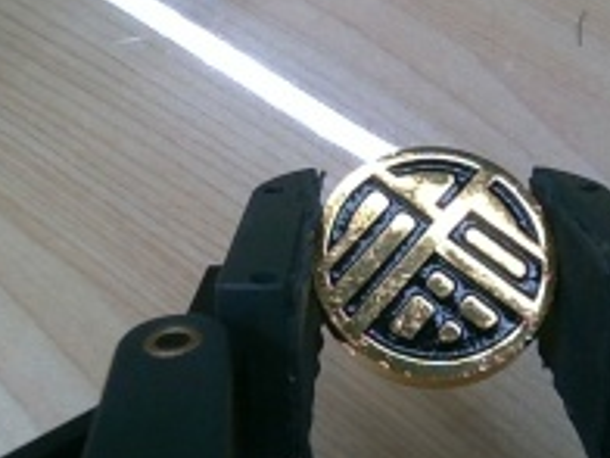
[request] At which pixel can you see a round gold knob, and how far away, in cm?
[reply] (434, 266), 8.8 centimetres
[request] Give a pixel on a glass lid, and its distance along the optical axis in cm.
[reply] The camera can't see the glass lid from here.
